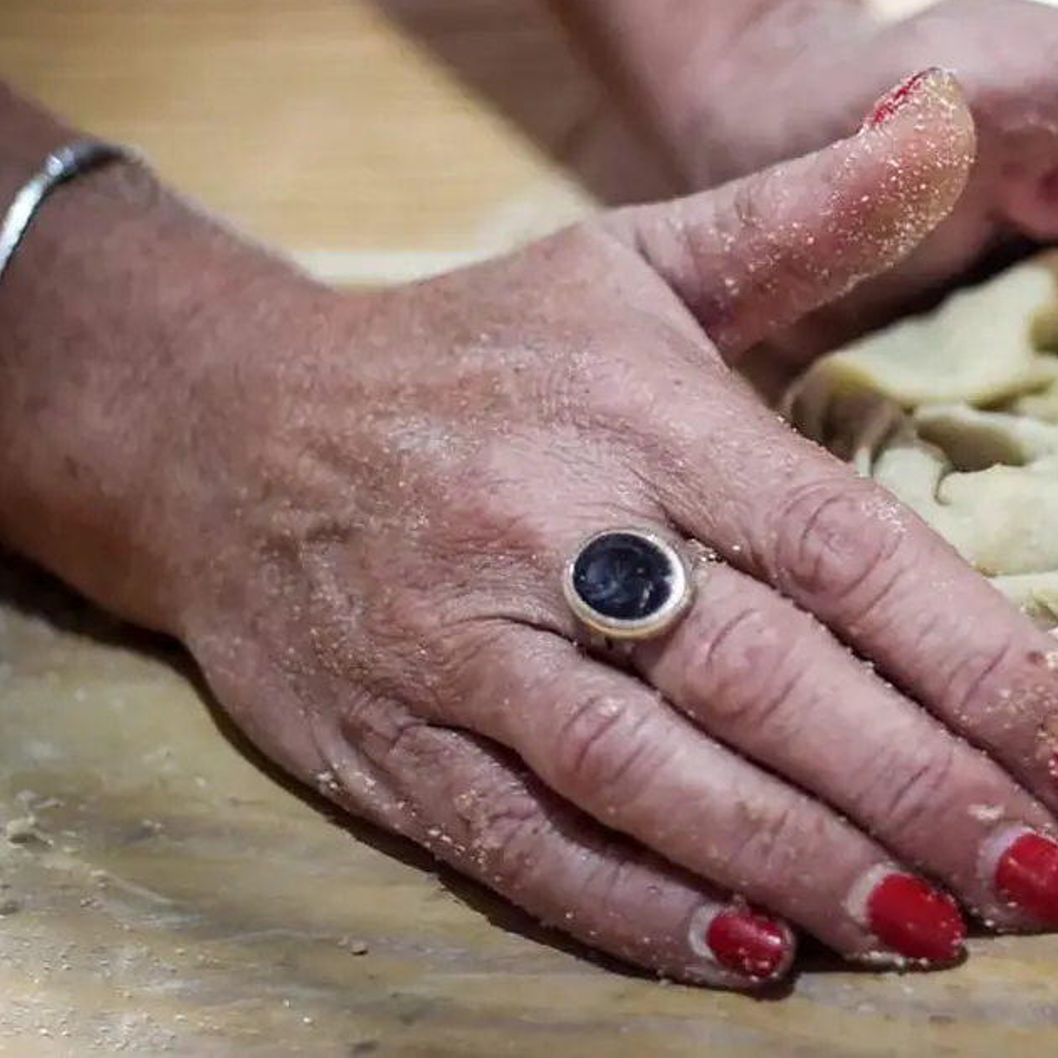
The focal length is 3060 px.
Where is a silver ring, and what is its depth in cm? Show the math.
Location: (628, 583)
Endpoints: (565, 591), (696, 576)
Apparent size = sqrt((696 - 565)**2 + (591 - 576)**2) = 132 px
True size ~ 1.9 cm
Depth = focal length * true size / apparent size = 3060 * 1.9 / 132 = 44.0 cm
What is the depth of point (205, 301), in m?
0.501
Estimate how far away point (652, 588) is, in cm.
43.4
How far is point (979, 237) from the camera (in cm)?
52.8
